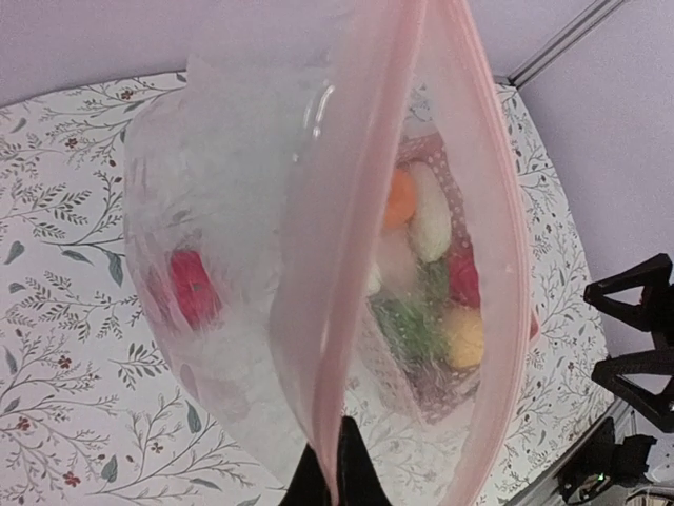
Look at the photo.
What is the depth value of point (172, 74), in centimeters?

approximately 40.1 cm

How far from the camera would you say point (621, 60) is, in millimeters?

approximately 464 mm

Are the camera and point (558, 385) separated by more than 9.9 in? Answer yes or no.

yes

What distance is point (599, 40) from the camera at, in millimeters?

approximately 489 mm

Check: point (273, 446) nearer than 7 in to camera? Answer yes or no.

no

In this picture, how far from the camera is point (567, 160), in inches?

approximately 25.5 in

